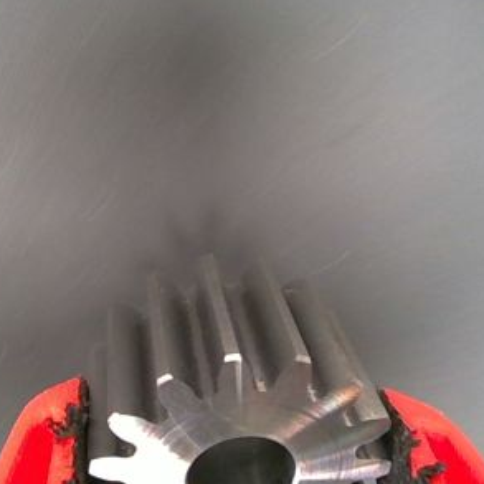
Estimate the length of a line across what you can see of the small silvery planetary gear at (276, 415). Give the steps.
Physical span ~ 3.8 cm
Edge pixels: (94, 415), (385, 415)
Span in the image = 385 - 94 = 291 px
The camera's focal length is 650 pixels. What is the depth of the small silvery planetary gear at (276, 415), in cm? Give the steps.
Distance = focal length * physical span / span in the image = 650 * 3.8 / 291 = 8.5 cm
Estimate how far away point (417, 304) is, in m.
0.148
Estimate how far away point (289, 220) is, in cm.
13.4
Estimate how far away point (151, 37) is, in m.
0.116
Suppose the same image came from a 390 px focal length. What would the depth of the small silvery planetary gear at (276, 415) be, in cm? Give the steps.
Distance = focal length * physical span / span in the image = 390 * 3.8 / 291 = 5.1 cm
